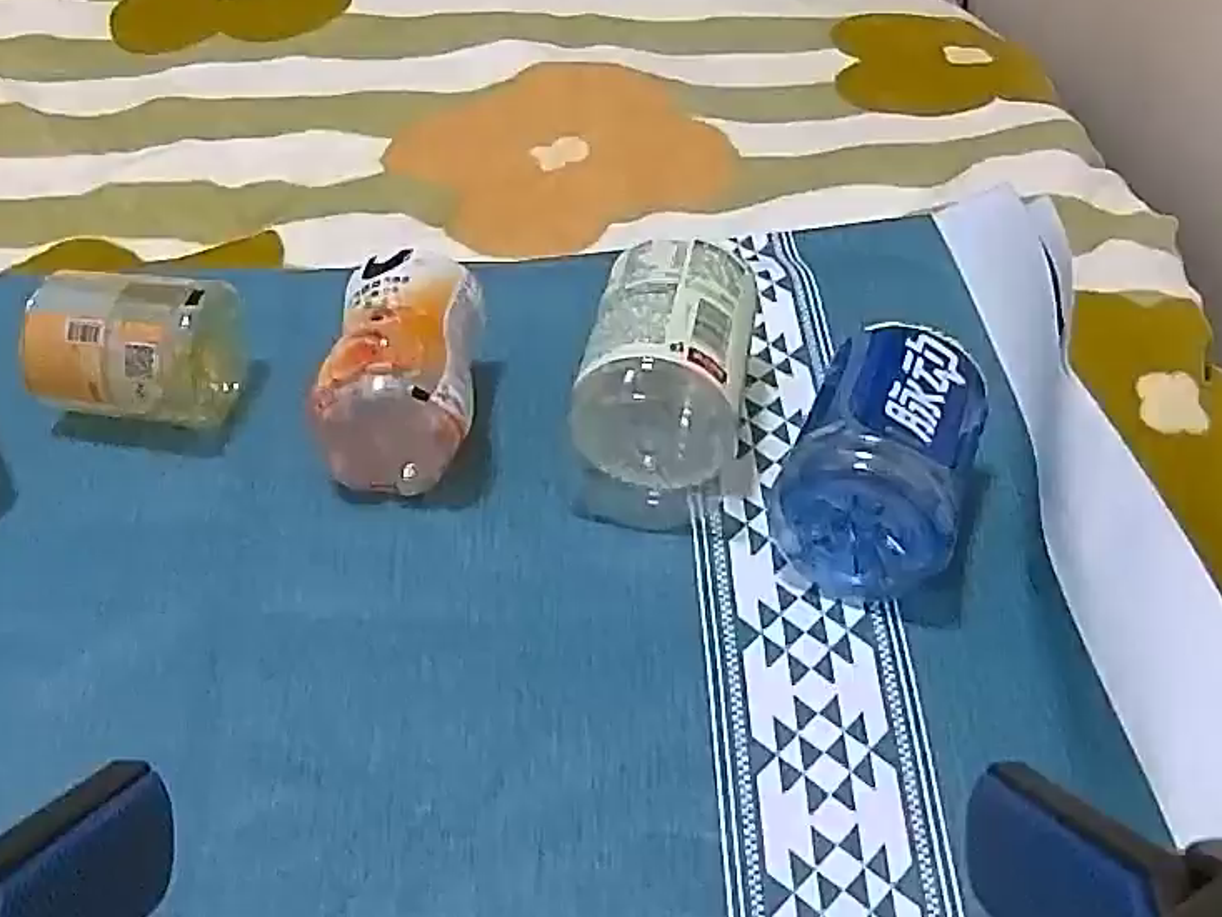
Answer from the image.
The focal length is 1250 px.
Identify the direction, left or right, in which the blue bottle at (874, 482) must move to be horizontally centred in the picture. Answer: Left.
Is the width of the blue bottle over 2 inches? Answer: Yes.
